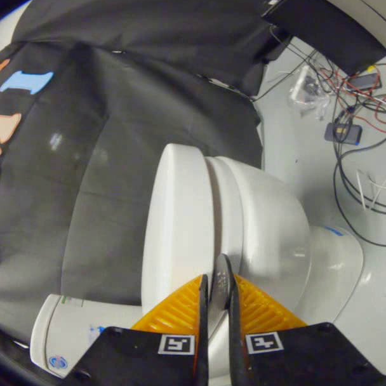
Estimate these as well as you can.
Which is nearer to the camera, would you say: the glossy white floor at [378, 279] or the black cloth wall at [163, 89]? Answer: The glossy white floor.
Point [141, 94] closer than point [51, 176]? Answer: No.
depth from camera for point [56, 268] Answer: Approx. 56.5 cm.
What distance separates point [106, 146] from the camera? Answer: Approx. 72.1 cm.
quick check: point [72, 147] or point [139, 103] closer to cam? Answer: Point [72, 147].
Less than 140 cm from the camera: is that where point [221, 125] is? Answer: Yes.
